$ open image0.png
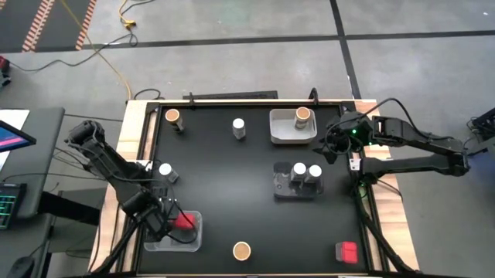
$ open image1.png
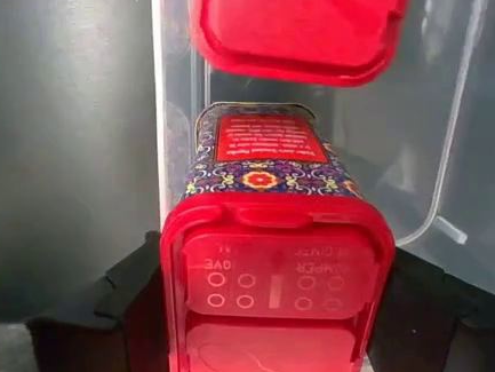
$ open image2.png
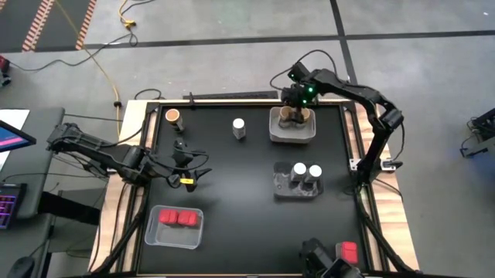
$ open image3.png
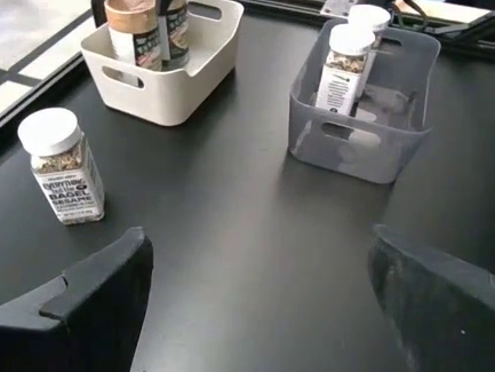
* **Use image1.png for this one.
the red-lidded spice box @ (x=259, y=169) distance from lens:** 0.081 meters.
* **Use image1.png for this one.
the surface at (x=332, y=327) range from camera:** 0.076 meters.
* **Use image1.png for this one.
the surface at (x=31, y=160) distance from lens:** 0.169 meters.
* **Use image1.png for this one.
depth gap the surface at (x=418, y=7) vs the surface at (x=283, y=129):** 0.055 meters.
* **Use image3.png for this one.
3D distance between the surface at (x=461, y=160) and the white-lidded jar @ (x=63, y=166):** 0.423 meters.
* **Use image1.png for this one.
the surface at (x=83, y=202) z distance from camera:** 0.179 meters.
